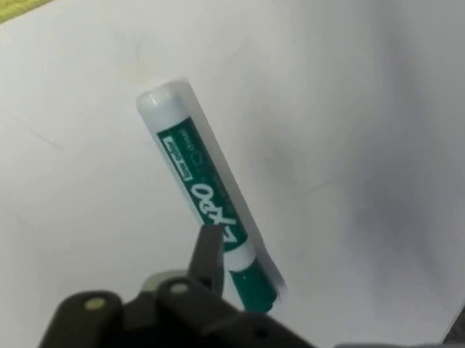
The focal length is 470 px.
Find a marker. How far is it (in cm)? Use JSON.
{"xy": [207, 195], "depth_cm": 21.3}
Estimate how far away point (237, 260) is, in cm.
22.4
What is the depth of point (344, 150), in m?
0.236
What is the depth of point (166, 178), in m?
0.230
